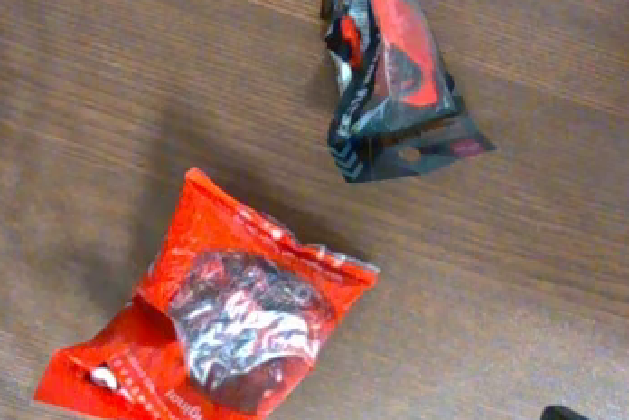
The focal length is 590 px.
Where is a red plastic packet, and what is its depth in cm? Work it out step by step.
Position in the image: (201, 357)
Opposite edges: (138, 287), (290, 391)
Apparent size = √((290 - 138)² + (391 - 287)²) = 184 px
Real size ≈ 9.2 cm
Depth = focal length · real size / apparent size = 590 · 9.2 / 184 = 29.5 cm
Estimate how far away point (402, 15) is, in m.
0.267
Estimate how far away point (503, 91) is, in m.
0.301
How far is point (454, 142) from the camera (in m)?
0.285
